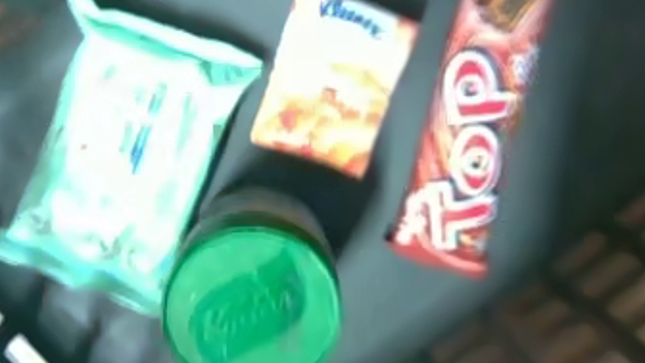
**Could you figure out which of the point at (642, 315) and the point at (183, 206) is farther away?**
the point at (183, 206)

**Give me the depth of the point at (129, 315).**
I'd say 30.6 centimeters.

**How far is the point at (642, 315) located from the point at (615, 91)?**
Straight line: 11.5 centimeters.

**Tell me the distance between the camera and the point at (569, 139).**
It's 30.1 centimeters away.

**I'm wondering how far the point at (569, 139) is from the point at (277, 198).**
They're about 14.5 centimeters apart.

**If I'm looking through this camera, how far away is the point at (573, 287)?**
The depth is 27.4 centimeters.

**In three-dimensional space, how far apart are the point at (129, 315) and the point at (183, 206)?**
They're about 7.3 centimeters apart.

